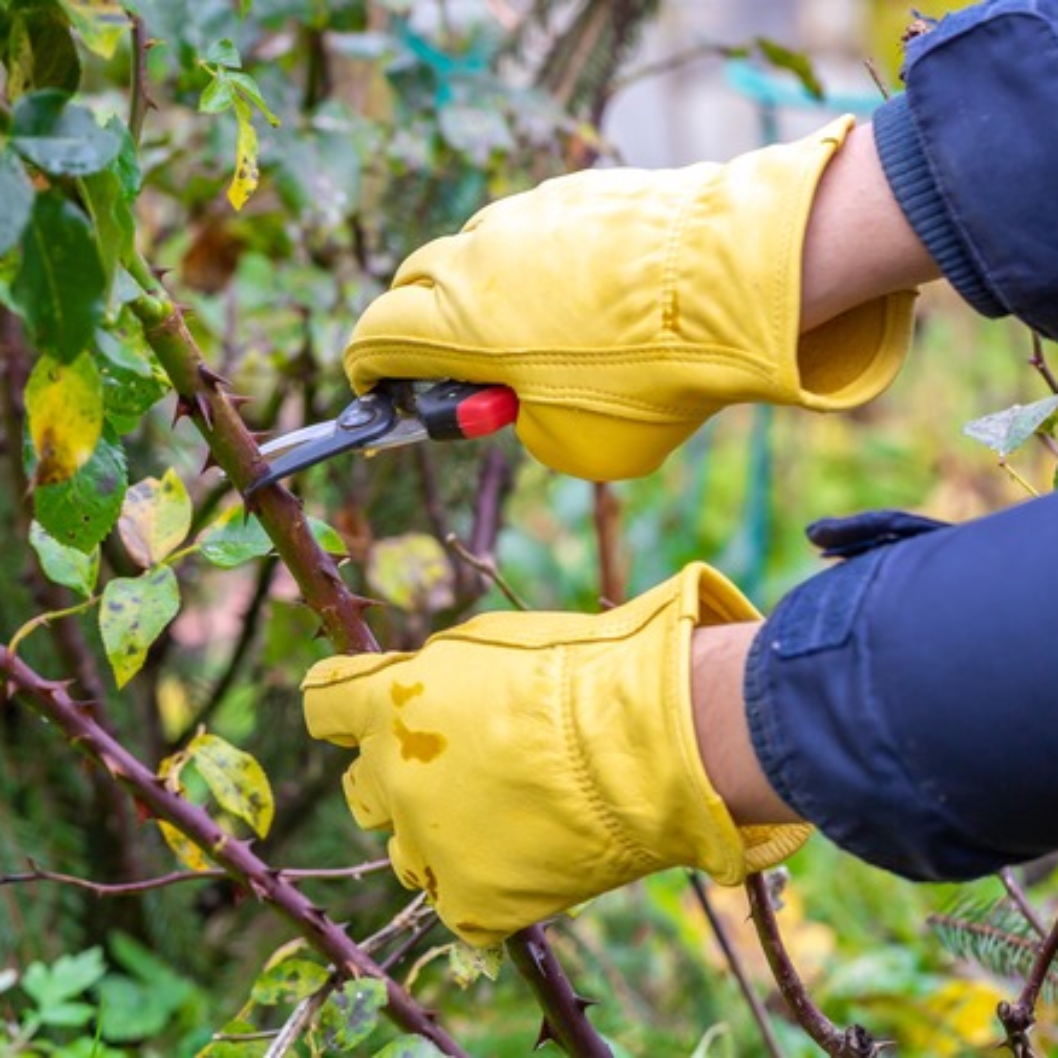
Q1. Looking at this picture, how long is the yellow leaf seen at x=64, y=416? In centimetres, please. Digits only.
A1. 4

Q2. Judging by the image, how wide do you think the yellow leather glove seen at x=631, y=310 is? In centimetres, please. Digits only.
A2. 11

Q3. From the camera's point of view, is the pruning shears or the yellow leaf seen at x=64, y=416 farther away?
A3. pruning shears

